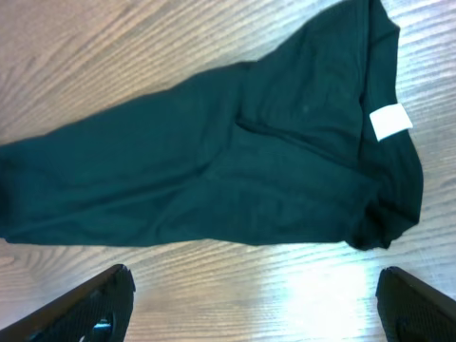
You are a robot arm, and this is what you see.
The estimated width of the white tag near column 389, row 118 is 3.3 centimeters.
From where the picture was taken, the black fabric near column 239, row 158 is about 33.3 centimeters away.
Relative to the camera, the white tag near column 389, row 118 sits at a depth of 29.8 centimeters.
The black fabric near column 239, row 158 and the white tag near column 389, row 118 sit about 15.5 centimeters from each other.
